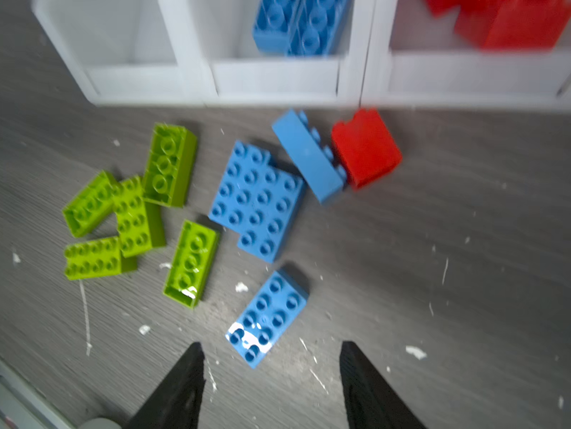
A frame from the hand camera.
How much distance separates the camera from the surface at column 135, row 87?
A. 36.3 cm B. 19.6 cm
Answer:
B. 19.6 cm
How much distance separates the camera from the surface at column 333, row 71?
A. 7.2 cm B. 15.6 cm
Answer:
B. 15.6 cm
How much distance separates the camera from the surface at column 393, row 251?
A. 18.1 cm B. 28.5 cm C. 44.8 cm D. 70.6 cm
Answer:
A. 18.1 cm
How much distance separates the camera from the surface at column 518, row 280?
A. 16.4 cm B. 9.8 cm C. 5.9 cm
Answer:
A. 16.4 cm
